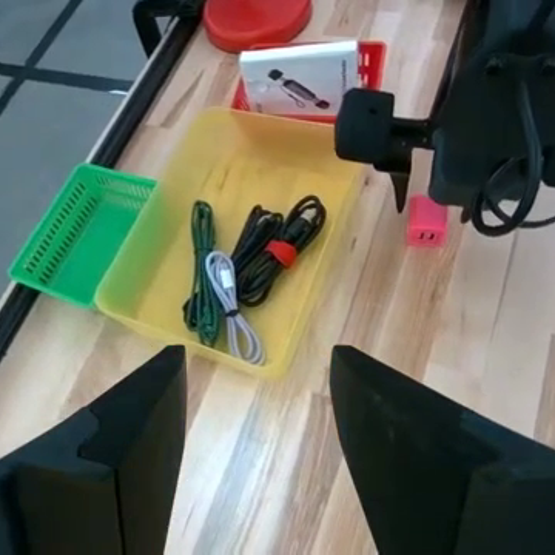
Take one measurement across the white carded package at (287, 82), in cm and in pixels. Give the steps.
True size ≈ 11.5 cm
Edges: (246, 86), (358, 76)
Size in the image = √((358 − 246)² + (86 − 76)²) = 112 px
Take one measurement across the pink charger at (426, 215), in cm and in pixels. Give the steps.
True size ≈ 4.7 cm
Edges: (426, 196), (426, 245)
Size in the image = 245 − 196 = 49 px
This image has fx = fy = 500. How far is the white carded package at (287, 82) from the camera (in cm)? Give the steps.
Distance from the camera = focal length × true size / size in the image = 500 × 11.5 / 112 = 51.3 cm
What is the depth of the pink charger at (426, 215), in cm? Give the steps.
Distance from the camera = focal length × true size / size in the image = 500 × 4.7 / 49 = 48.0 cm
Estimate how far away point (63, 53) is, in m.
2.20
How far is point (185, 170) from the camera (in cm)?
54.4
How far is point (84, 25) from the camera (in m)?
2.27
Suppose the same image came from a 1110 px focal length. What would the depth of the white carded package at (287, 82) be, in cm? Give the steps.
Distance from the camera = focal length × true size / size in the image = 1110 × 11.5 / 112 = 114.0 cm
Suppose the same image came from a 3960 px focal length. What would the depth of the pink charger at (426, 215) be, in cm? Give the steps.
Distance from the camera = focal length × true size / size in the image = 3960 × 4.7 / 49 = 379.8 cm
